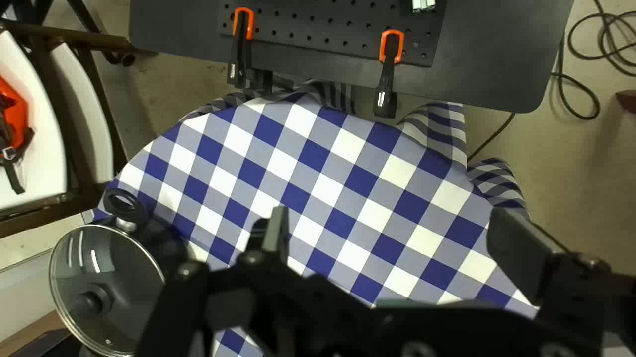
distance from camera to the black stand seen at x=486, y=70 (mm)	494
closer to camera (the spot at x=313, y=229 vs the white seat seen at x=35, y=163)	spot at x=313, y=229
depth to the spot at x=481, y=299 (mm)	570
lens-to-spot at x=570, y=318 distance (mm)	84
the spot at x=93, y=280 range from camera (mm)	678
the spot at x=95, y=237 vs the spot at x=518, y=34 nearer	spot at x=518, y=34
